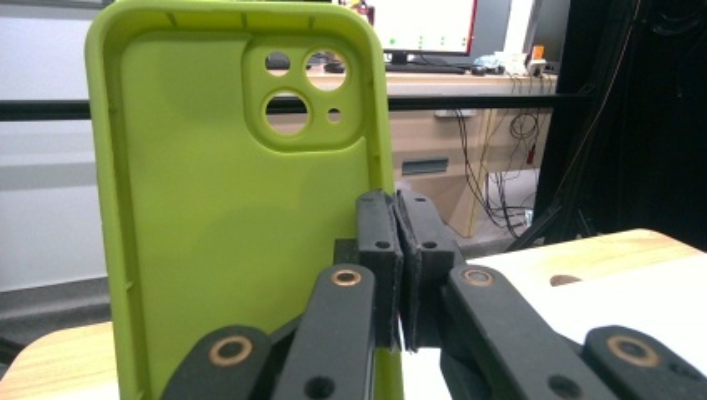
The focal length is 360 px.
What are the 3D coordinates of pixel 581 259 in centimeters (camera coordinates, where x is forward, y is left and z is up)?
(47.7, -30.1, -8.0)

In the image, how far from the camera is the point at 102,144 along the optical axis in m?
0.111

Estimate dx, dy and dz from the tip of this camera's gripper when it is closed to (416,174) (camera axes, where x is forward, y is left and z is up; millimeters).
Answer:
(1424, -252, 114)

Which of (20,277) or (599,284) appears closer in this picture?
(599,284)

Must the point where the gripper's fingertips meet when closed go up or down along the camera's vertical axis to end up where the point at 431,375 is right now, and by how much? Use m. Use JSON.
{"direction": "down", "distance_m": 0.129}

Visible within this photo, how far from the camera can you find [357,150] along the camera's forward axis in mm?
160

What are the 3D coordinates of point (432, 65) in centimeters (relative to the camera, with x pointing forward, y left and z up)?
(165.7, -35.9, 61.3)

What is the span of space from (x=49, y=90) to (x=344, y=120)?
1.244 meters

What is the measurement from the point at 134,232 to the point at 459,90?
4.679 ft

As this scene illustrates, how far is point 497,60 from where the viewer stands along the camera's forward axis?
169.4 centimetres

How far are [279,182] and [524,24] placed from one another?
3894 millimetres

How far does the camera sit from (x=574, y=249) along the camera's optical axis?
0.500 meters

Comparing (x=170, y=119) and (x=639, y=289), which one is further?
(x=639, y=289)

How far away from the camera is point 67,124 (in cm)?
104.4

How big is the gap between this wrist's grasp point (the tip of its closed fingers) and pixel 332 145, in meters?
0.059

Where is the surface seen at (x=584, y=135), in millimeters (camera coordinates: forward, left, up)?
(1258, -805, 222)

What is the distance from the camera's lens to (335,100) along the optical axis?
0.158 meters

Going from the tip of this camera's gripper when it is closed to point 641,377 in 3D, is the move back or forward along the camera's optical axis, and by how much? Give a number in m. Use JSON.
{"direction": "back", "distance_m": 0.064}

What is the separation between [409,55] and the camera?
1.728m

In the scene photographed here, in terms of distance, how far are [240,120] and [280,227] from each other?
46mm

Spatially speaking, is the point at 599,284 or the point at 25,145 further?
the point at 25,145

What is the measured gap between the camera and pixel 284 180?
0.496 ft

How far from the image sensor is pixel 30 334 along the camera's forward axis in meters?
1.135

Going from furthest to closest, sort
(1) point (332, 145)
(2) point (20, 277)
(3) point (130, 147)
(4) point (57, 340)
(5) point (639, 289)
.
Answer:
(2) point (20, 277)
(5) point (639, 289)
(4) point (57, 340)
(1) point (332, 145)
(3) point (130, 147)

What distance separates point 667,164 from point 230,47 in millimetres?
1570

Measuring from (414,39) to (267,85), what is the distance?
1638mm

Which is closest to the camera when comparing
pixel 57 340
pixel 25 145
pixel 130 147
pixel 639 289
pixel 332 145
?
pixel 130 147
